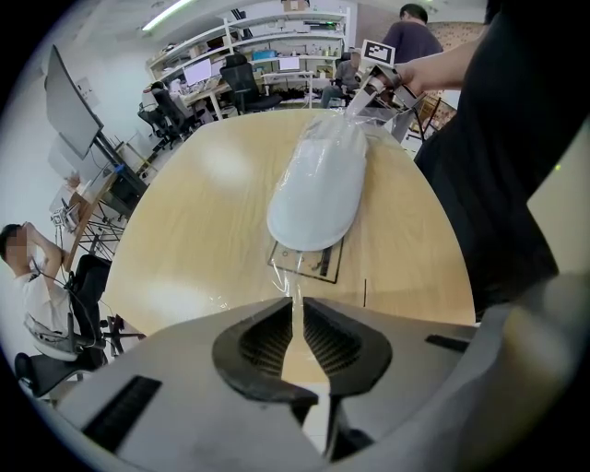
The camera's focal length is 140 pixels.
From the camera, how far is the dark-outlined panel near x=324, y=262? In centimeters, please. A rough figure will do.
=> 15
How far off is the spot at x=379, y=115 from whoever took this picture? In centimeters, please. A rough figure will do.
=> 23
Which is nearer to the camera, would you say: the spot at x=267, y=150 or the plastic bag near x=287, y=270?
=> plastic bag near x=287, y=270
